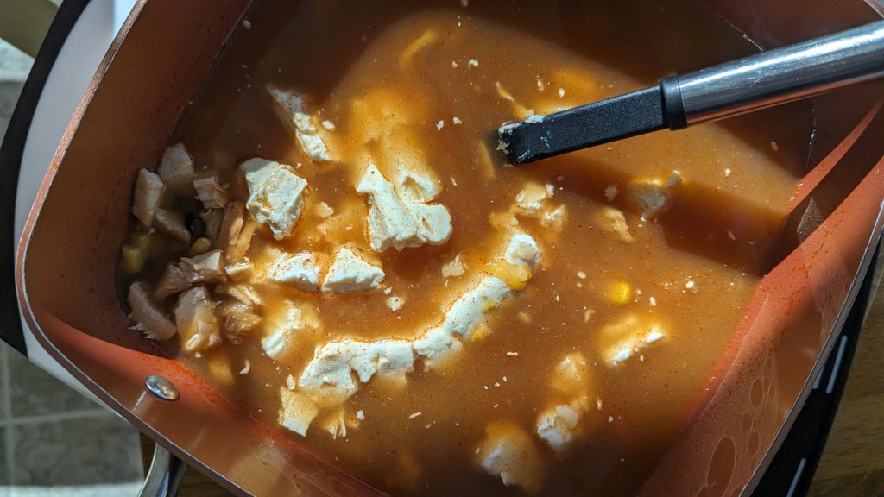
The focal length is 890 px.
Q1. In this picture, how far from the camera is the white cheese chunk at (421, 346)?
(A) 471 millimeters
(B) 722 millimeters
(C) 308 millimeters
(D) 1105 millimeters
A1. C

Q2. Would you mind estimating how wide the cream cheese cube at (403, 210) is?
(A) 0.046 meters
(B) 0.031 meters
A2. B

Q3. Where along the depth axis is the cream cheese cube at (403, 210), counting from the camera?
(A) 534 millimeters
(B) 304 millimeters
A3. B

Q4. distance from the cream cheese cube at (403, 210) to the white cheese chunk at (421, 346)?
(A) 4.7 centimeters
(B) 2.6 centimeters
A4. A

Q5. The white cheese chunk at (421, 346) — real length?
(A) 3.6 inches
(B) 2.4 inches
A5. A

